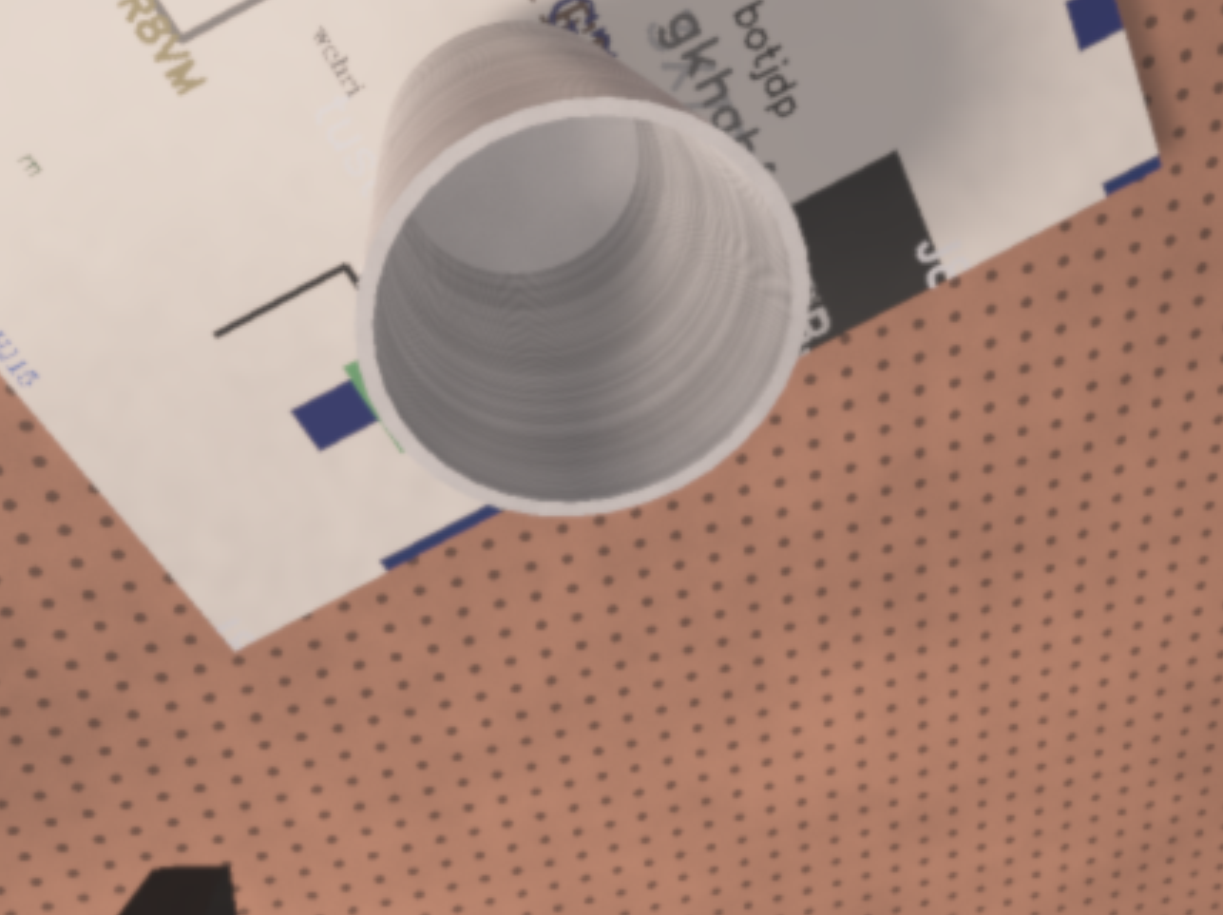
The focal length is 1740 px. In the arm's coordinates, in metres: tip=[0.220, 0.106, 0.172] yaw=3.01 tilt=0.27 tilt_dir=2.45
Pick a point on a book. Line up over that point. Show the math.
Book: pixel (263, 18)
Where the gripper would land: (537, 122)
Error right in the image ≈ -0.041 m
Error up in the image ≈ -0.004 m
Image right, in the arm's axes = (cos(yaw), sin(yaw)) = (cos(3.01), sin(3.01)) = (-0.991, 0.131)
Image up, in the arm's axes = (-sin(yaw), cos(yaw)) = (-0.131, -0.991)
Move = error right · image right + error up · image up = -0.041 · (-0.991, 0.131) + (-0.004) · (-0.131, -0.991) = (0.041, -0.001) m
Goal = tip + move = (0.220, 0.106) + (0.041, -0.001) = (0.261, 0.105) m
Distance to move = √(0.041² + (-0.001)²) = 0.041 m
Lined up to begin with (within 0.02 m)? 0.041 ≥ 0.02, so no
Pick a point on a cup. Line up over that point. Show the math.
Cup: pixel (568, 277)
Where the gripper would land: (537, 122)
Error right in the image ≈ 0.015 m
Error up in the image ≈ -0.061 m
Image right, in the arm's axes = (cos(yaw), sin(yaw)) = (cos(3.01), sin(3.01)) = (-0.991, 0.131)
Image up, in the arm's axes = (-sin(yaw), cos(yaw)) = (-0.131, -0.991)
Move = error right · image right + error up · image up = 0.015 · (-0.991, 0.131) + (-0.061) · (-0.131, -0.991) = (-0.007, 0.062) m
Goal = tip + move = (0.220, 0.106) + (-0.007, 0.062) = (0.213, 0.168) m
Distance to move = √((-0.007)² + 0.062²) = 0.062 m
Lined up to begin with (within 0.02 m)? 0.062 ≥ 0.02, so no
